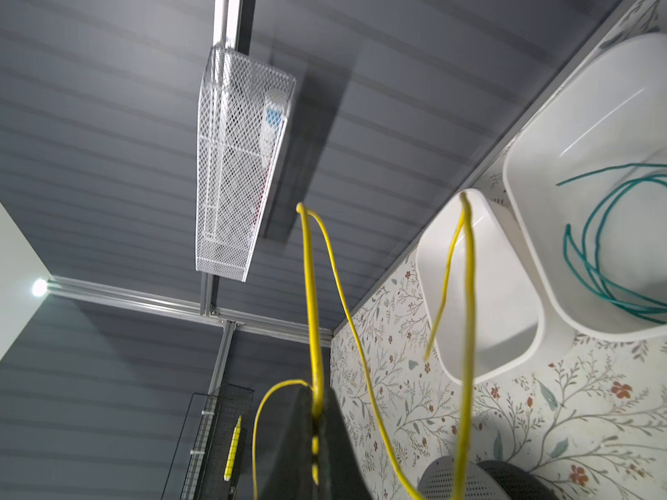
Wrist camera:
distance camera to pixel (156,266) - 31 inches
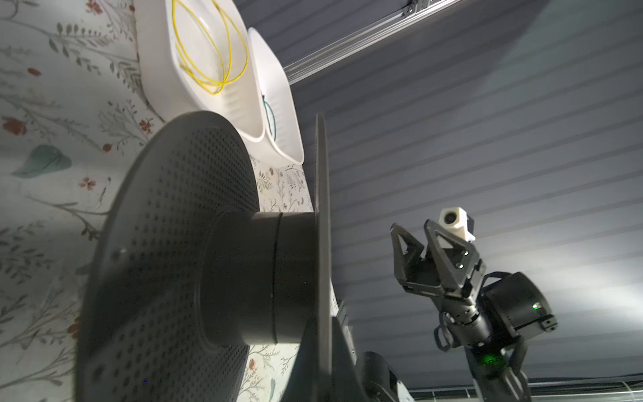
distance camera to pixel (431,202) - 26 inches
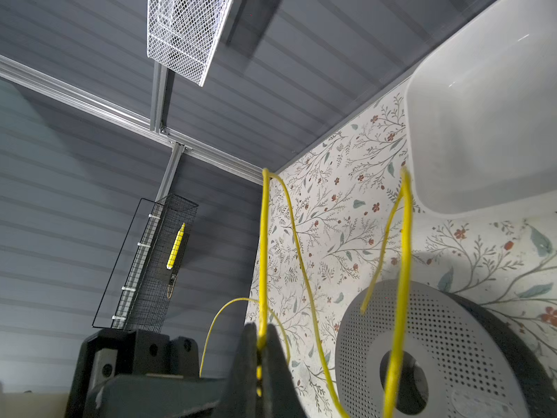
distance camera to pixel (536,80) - 12 inches
